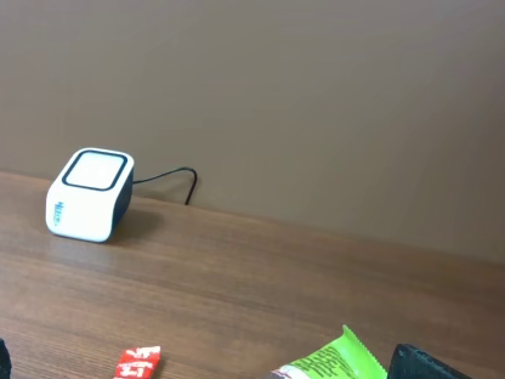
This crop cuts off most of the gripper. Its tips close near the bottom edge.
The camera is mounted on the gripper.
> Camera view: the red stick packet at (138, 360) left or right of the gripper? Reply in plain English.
To bring the tool in line with the red stick packet at (138, 360), nudge it left.
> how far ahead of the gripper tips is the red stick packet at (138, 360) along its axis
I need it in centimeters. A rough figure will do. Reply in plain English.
Ignoring sideways offset, the red stick packet at (138, 360) is ahead of the fingertips along the tool axis by 18 centimeters.
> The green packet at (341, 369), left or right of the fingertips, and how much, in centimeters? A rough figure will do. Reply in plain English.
Relative to the jaws, the side-to-side position of the green packet at (341, 369) is 10 centimeters right.
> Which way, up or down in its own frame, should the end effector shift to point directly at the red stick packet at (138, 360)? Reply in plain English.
In the tool frame, the vertical direction toward the red stick packet at (138, 360) is down.
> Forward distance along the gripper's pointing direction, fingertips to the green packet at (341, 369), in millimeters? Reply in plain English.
The axial distance from the jaws to the green packet at (341, 369) is 145 millimeters.
